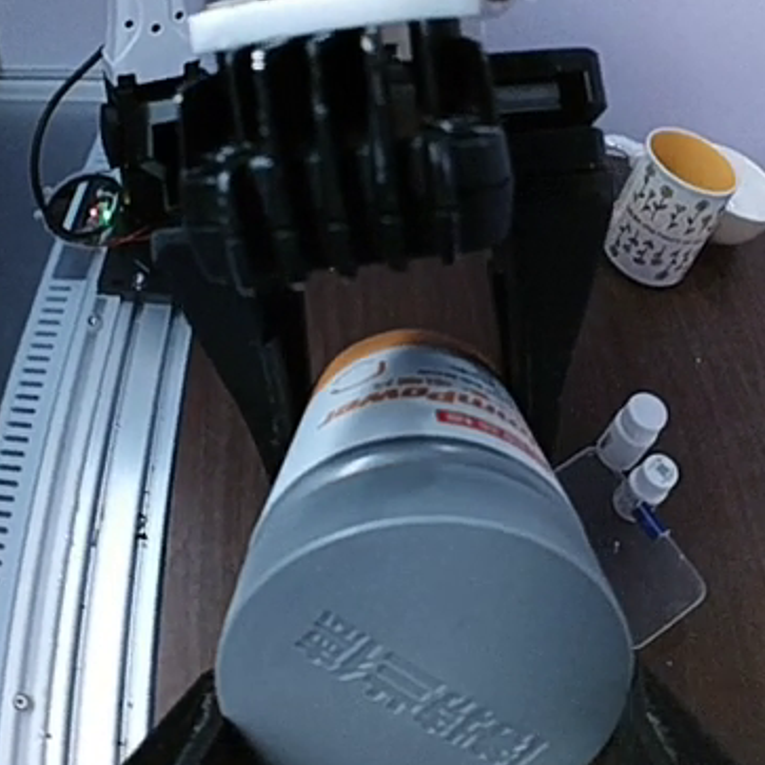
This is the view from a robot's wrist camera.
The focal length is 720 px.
Is the cap near (643, 418) at a distance of less than 40 in from the tips of the gripper fingers?

Yes.

